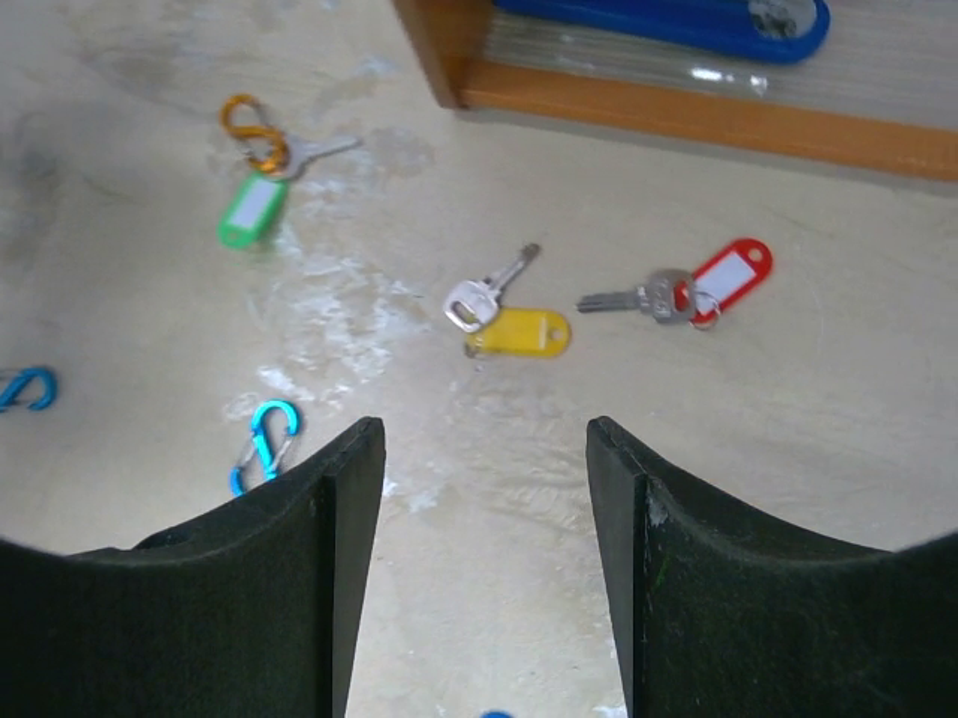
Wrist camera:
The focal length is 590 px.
Check the length of the yellow-tagged key at 527,332.
=> About 4.2 cm.
What gripper opening do I need for the yellow-tagged key at 527,332?
=> About 2.1 cm.
What's the distance from my viewpoint to the green-tagged key at 261,195?
=> About 30.1 cm.
What's the range from the camera to the blue clip at 261,448?
=> About 28.7 cm.
